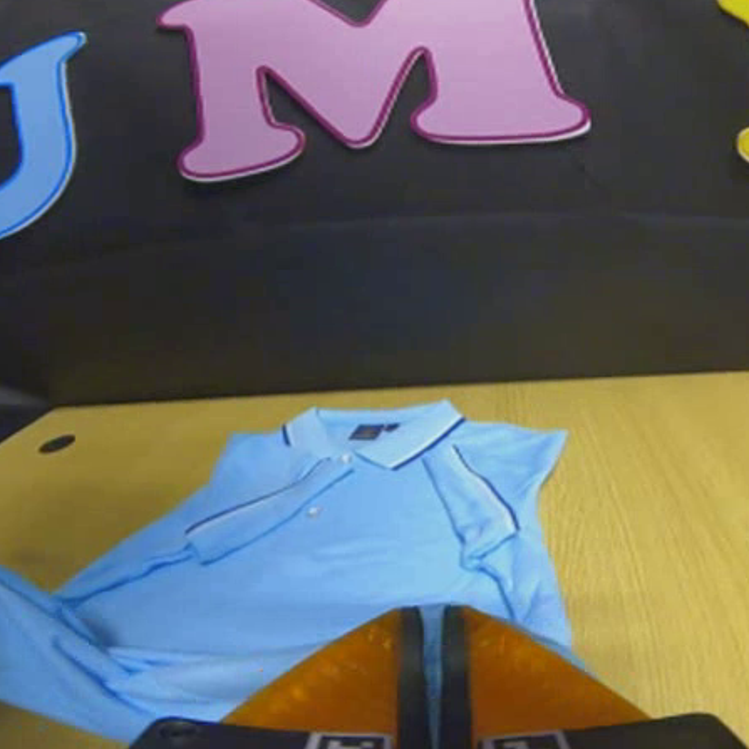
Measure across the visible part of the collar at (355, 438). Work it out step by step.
Real size ~ 16.5 cm
Opposite edges: (287, 443), (448, 432)
Size in the image = sqrt((448 - 287)**2 + (443 - 432)**2) = 161 px
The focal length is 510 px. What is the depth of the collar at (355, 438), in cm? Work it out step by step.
Depth = focal length * real size / size in the image = 510 * 16.5 / 161 = 52.3 cm
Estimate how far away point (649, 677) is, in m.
0.217
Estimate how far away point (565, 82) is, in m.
0.338
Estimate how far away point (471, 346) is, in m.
0.579
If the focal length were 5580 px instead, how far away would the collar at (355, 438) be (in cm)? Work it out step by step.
Depth = focal length * real size / size in the image = 5580 * 16.5 / 161 = 571.9 cm
